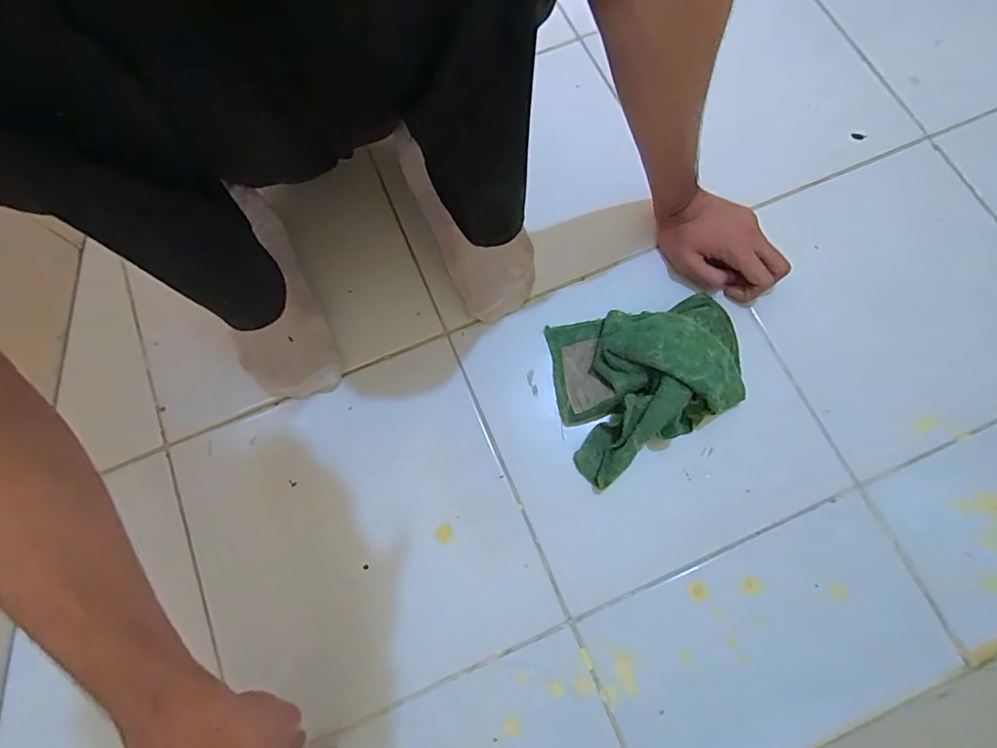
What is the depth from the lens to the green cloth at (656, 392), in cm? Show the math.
Opposite edges: (558, 414), (740, 366)
Real size across the line of sight ≈ 17.8 cm
Apparent size = √((740 - 558)² + (414 - 366)²) = 188 px
Focal length ≈ 500 px
Depth = focal length × real size / apparent size = 500 × 17.8 / 188 = 47.3 cm
